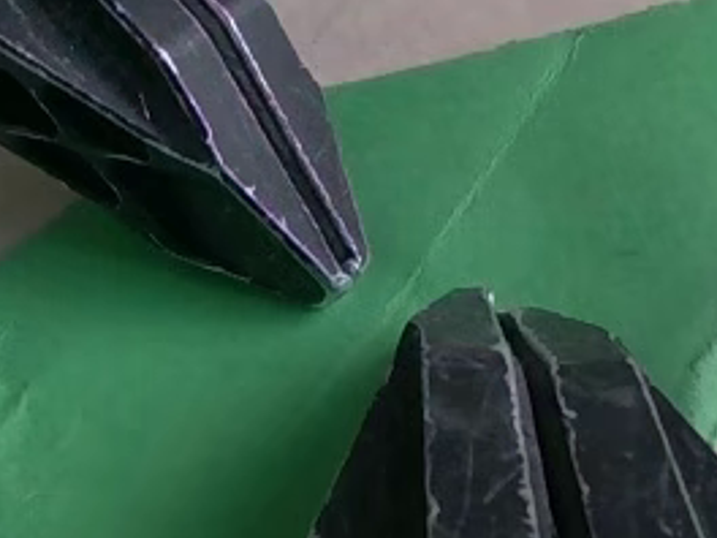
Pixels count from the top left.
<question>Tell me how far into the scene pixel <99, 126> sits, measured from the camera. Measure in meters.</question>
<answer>0.105</answer>
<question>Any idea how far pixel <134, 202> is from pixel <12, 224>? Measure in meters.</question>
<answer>0.024</answer>
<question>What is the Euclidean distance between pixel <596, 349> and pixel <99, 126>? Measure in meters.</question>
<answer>0.053</answer>
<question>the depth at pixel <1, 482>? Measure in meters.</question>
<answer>0.104</answer>
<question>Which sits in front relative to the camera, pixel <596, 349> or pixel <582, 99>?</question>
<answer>pixel <596, 349></answer>
